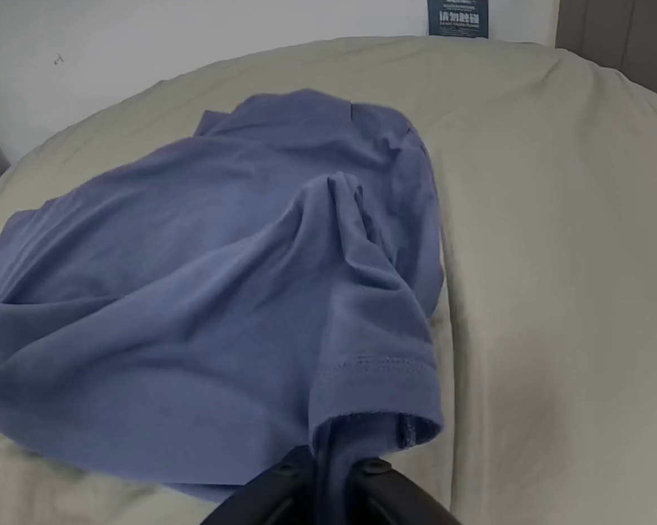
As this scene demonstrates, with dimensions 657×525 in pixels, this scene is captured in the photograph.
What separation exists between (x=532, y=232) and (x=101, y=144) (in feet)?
2.060

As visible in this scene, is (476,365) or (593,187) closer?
(476,365)

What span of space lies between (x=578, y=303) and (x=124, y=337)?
0.897ft

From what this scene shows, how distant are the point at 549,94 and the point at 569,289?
0.898 feet

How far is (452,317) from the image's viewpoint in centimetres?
15.1

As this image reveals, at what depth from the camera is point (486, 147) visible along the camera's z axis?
0.738ft

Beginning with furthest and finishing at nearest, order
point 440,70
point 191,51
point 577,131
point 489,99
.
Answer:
point 191,51 > point 440,70 > point 489,99 > point 577,131

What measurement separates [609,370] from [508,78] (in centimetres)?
35.4

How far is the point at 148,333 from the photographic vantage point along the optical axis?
6.91 inches

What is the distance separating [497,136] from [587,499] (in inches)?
10.21

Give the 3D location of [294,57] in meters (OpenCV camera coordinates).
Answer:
(-0.060, -0.361, 0.492)

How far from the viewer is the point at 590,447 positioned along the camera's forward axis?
0.097 metres

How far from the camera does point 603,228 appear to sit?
161 millimetres

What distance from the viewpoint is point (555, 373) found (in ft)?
0.402

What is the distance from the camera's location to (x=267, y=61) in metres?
0.514

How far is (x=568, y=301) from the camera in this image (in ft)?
0.464

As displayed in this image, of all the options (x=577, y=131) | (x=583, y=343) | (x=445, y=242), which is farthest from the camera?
(x=577, y=131)

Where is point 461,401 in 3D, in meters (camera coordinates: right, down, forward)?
(0.061, 0.061, 0.126)

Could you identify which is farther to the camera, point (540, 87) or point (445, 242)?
point (540, 87)

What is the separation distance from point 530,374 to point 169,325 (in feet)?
0.658

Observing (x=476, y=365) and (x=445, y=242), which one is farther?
(x=445, y=242)

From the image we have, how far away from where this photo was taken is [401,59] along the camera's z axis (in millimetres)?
392

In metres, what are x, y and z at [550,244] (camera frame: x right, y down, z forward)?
(0.134, -0.016, 0.164)
